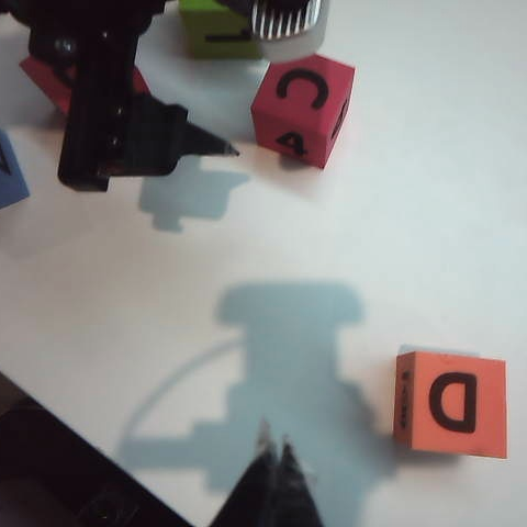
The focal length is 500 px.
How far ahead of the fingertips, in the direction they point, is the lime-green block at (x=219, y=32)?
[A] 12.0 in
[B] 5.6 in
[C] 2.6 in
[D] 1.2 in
A
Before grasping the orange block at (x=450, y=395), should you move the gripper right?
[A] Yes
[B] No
A
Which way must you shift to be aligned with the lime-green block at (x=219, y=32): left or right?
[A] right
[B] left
B
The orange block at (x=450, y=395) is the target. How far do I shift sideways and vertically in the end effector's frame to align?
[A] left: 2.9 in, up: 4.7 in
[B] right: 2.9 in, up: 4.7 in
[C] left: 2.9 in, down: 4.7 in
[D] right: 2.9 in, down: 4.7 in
D
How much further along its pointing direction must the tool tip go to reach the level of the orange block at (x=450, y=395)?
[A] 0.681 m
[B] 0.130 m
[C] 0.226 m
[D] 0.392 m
B
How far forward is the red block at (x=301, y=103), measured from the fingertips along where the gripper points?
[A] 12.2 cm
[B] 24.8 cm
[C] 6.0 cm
B
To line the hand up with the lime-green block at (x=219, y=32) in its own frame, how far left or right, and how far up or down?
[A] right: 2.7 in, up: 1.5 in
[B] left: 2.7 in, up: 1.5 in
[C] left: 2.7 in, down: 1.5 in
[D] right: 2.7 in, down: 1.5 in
B
